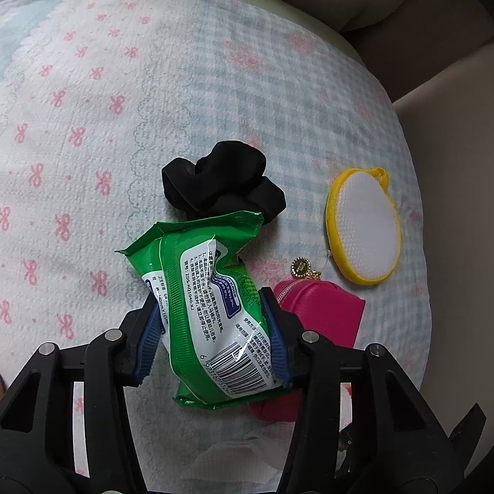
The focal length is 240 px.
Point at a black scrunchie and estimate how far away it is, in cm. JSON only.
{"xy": [224, 182], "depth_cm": 11.5}
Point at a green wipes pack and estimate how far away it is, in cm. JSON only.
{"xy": [212, 323], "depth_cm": 8.8}
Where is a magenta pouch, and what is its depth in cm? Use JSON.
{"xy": [319, 308], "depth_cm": 12.5}
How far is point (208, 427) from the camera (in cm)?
12.9
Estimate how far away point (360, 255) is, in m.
0.167
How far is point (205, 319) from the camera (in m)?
0.088
